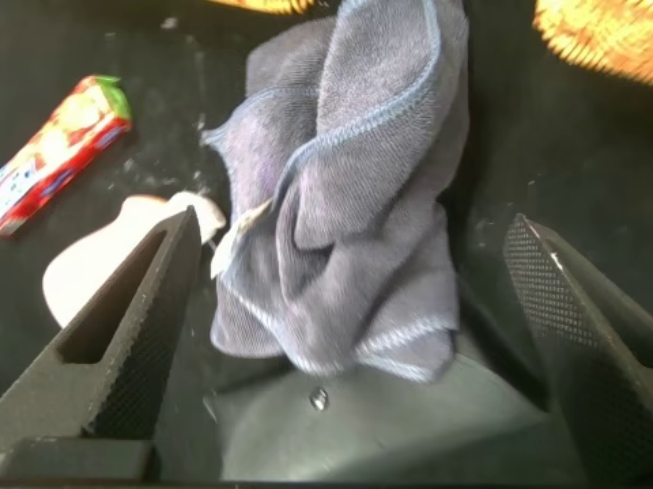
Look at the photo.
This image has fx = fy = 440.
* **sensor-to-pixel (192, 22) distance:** 23.2 centimetres
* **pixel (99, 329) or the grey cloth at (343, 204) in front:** Pixel (99, 329)
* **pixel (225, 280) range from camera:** 20.6 centimetres
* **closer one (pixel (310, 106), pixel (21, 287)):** Pixel (310, 106)
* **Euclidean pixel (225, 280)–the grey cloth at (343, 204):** 7.9 centimetres
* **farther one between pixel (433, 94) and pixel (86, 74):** Pixel (86, 74)
